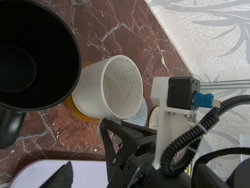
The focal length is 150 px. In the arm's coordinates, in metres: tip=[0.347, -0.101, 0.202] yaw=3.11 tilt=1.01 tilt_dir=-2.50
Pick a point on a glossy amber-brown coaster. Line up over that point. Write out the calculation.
Glossy amber-brown coaster: pixel (76, 114)
Going straight down, the gripper lands at: (28, 134)
Gap right in the image ≈ 0.065 m
Gap up in the image ≈ 0.023 m
Image right, in the arm's axes = (cos(yaw), sin(yaw)) = (cos(3.11), sin(3.11)) = (-1.000, 0.032)
Image up, in the arm's axes = (-sin(yaw), cos(yaw)) = (-0.032, -1.000)
Move = gap right × image right + gap up × image up = 0.065 × (-1.000, 0.032) + 0.023 × (-0.032, -1.000) = (-0.066, -0.021) m
Goal = tip + move = (0.347, -0.101) + (-0.066, -0.021) = (0.281, -0.122) m
Distance to move = √((-0.066)² + (-0.021)²) = 0.069 m
Lined up before moving (within 0.02 m)? 0.069 ≥ 0.02, so no
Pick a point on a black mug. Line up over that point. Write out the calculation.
Black mug: pixel (15, 52)
Going straight down, the gripper lands at: (28, 134)
Gap right in the image ≈ -0.024 m
Gap up in the image ≈ 0.103 m
Image right, in the arm's axes = (cos(yaw), sin(yaw)) = (cos(3.11), sin(3.11)) = (-1.000, 0.032)
Image up, in the arm's axes = (-sin(yaw), cos(yaw)) = (-0.032, -1.000)
Move = gap right × image right + gap up × image up = -0.024 × (-1.000, 0.032) + 0.103 × (-0.032, -1.000) = (0.021, -0.104) m
Goal = tip + move = (0.347, -0.101) + (0.021, -0.104) = (0.368, -0.205) m
Distance to move = √(0.021² + (-0.104)²) = 0.106 m
Lined up before moving (within 0.02 m)? 0.106 ≥ 0.02, so no
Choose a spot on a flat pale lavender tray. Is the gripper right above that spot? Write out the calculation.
Flat pale lavender tray: pixel (88, 176)
Going straight down, the gripper lands at: (28, 134)
Gap right in the image ≈ 0.102 m
Gap up in the image ≈ -0.088 m
Image right, in the arm's axes = (cos(yaw), sin(yaw)) = (cos(3.11), sin(3.11)) = (-1.000, 0.032)
Image up, in the arm's axes = (-sin(yaw), cos(yaw)) = (-0.032, -1.000)
Move = gap right × image right + gap up × image up = 0.102 × (-1.000, 0.032) + (-0.088) × (-0.032, -1.000) = (-0.099, 0.091) m
Goal = tip + move = (0.347, -0.101) + (-0.099, 0.091) = (0.248, -0.010) m
Distance to move = √((-0.099)² + 0.091²) = 0.134 m
Lined up (within 0.02 m)? 0.134 ≥ 0.02, so no
